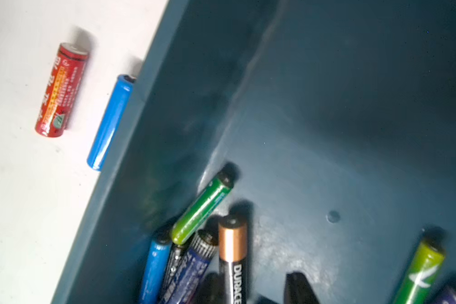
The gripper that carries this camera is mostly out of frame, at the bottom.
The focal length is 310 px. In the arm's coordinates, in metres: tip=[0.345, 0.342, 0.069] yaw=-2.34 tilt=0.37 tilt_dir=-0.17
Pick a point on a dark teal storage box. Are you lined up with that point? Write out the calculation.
Dark teal storage box: at (418, 47)
Spot straight below the gripper: (273, 206)
Gap right in the image ≈ 0.058 m
Gap up in the image ≈ 0.071 m
Image right, in the arm's axes = (cos(yaw), sin(yaw)) = (cos(-2.34), sin(-2.34)) = (-0.696, -0.718)
Image up, in the arm's axes = (-sin(yaw), cos(yaw)) = (0.718, -0.696)
Move = gap right * image right + gap up * image up = 0.058 * (-0.696, -0.718) + 0.071 * (0.718, -0.696) = (0.011, -0.091) m
New position = tip + move = (0.345, 0.342) + (0.011, -0.091) = (0.356, 0.251) m
Length of the move = sqrt(0.011^2 + (-0.091)^2) = 0.092 m
Lined up (within 0.02 m)? 0.092 >= 0.02, so no
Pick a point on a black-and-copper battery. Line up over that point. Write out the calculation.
Black-and-copper battery: at (233, 224)
Spot straight below the gripper: (273, 206)
Gap right in the image ≈ -0.019 m
Gap up in the image ≈ -0.007 m
Image right, in the arm's axes = (cos(yaw), sin(yaw)) = (cos(-2.34), sin(-2.34)) = (-0.696, -0.718)
Image up, in the arm's axes = (-sin(yaw), cos(yaw)) = (0.718, -0.696)
Move = gap right * image right + gap up * image up = -0.019 * (-0.696, -0.718) + (-0.007) * (0.718, -0.696) = (0.008, 0.019) m
New position = tip + move = (0.345, 0.342) + (0.008, 0.019) = (0.353, 0.361) m
Length of the move = sqrt(0.008^2 + 0.019^2) = 0.021 m
Lined up before the move (within 0.02 m)? 0.021 >= 0.02, so no
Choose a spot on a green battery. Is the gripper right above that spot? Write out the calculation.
Green battery: at (430, 256)
Spot straight below the gripper: (273, 206)
Gap right in the image ≈ 0.068 m
Gap up in the image ≈ -0.012 m
Image right, in the arm's axes = (cos(yaw), sin(yaw)) = (cos(-2.34), sin(-2.34)) = (-0.696, -0.718)
Image up, in the arm's axes = (-sin(yaw), cos(yaw)) = (0.718, -0.696)
Move = gap right * image right + gap up * image up = 0.068 * (-0.696, -0.718) + (-0.012) * (0.718, -0.696) = (-0.056, -0.040) m
New position = tip + move = (0.345, 0.342) + (-0.056, -0.040) = (0.289, 0.302) m
Length of the move = sqrt((-0.056)^2 + (-0.040)^2) = 0.069 m
Lined up (within 0.02 m)? 0.069 >= 0.02, so no
